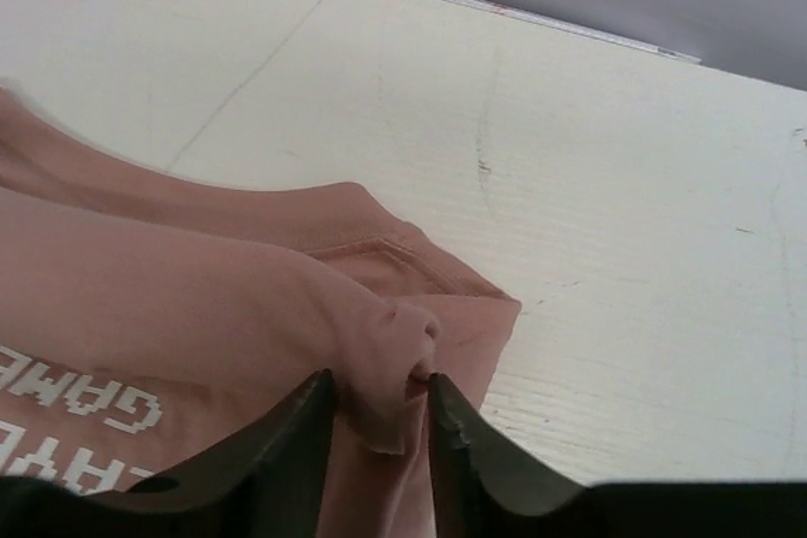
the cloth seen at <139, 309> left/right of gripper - Left.
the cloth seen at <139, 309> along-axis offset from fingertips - 0.9 in.
